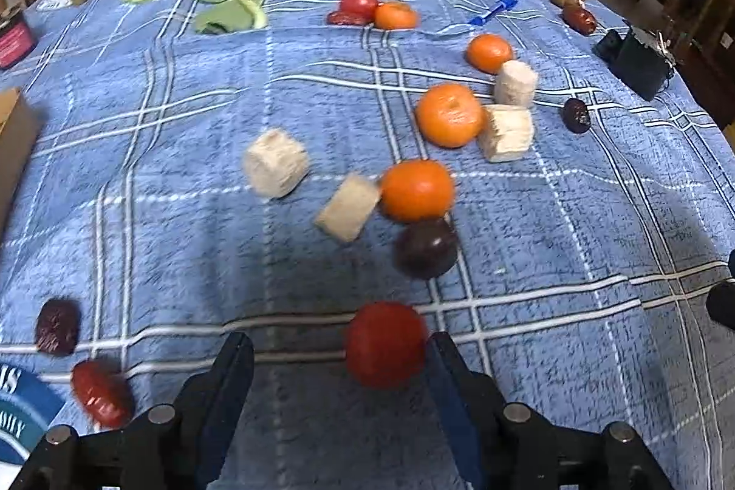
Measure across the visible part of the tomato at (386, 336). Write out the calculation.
Physical size ≈ 3.0 cm
Opposite edges: (383, 388), (389, 301)
Size in the image = √((389 - 383)² + (388 - 301)²) = 87 px
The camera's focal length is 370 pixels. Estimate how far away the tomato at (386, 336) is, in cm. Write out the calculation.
Depth = focal length × physical size / size in the image = 370 × 3.0 / 87 = 12.8 cm
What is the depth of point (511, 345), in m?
0.142
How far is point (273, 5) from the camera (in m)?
0.275
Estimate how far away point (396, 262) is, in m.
0.153
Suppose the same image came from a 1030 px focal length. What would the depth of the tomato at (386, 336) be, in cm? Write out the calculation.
Depth = focal length × physical size / size in the image = 1030 × 3.0 / 87 = 35.5 cm
